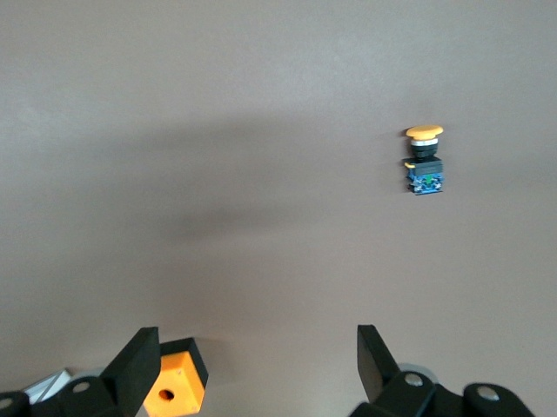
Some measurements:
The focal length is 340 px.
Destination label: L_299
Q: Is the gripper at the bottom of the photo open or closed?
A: The gripper is open.
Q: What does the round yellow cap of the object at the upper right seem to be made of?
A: Smooth plastic
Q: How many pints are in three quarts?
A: Six pints
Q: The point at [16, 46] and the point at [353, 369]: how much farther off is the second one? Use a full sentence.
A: The point at [353, 369] is farther from the camera than the point at [16, 46] by 14 centimetres.
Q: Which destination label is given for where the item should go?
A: L_299
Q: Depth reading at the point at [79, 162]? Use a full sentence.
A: The range from the camera to the point at [79, 162] is 42 centimetres.
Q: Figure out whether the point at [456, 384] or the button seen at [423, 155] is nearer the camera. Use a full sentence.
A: Comparing how far the button seen at [423, 155] and the point at [456, 384] are from the camera, the nearer is the button seen at [423, 155].
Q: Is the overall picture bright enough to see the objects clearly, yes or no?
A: Yes
